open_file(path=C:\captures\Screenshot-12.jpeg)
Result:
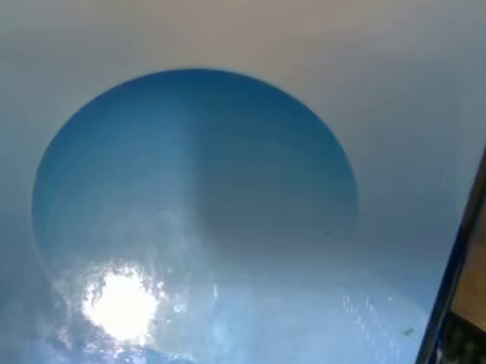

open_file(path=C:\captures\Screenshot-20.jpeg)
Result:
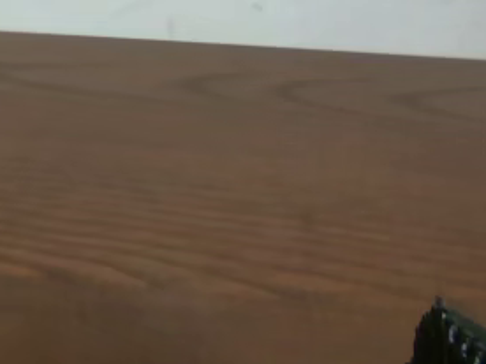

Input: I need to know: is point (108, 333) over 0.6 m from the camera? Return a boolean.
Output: False
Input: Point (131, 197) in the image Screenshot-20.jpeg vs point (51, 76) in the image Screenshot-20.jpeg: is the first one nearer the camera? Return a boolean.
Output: True
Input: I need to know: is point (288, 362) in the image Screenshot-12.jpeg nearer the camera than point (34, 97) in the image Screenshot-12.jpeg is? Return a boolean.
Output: False
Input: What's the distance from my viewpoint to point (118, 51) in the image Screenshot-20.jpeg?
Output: Close to 0.574 m.
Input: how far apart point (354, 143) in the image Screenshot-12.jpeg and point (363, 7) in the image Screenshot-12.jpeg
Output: Roughly 0.017 m.
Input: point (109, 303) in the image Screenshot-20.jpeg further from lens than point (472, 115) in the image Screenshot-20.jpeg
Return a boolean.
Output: False
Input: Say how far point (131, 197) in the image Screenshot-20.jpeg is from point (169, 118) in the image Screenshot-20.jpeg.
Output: It comes to 0.110 m.
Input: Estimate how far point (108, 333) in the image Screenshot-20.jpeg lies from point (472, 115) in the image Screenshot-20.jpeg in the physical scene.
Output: About 0.377 m, straight-line.
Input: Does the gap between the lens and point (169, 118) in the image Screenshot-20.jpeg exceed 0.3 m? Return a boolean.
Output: True
